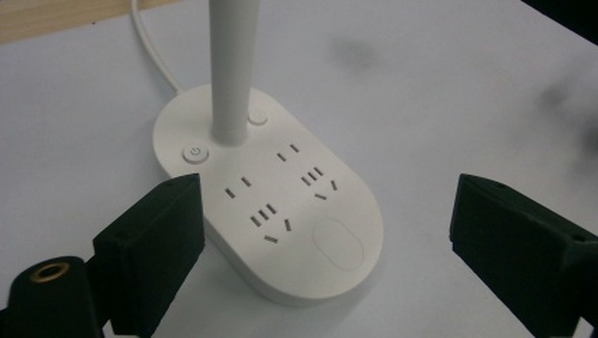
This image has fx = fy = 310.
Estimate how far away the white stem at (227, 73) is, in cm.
16.7
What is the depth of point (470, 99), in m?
0.34
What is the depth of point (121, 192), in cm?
20.6
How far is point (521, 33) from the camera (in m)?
0.45
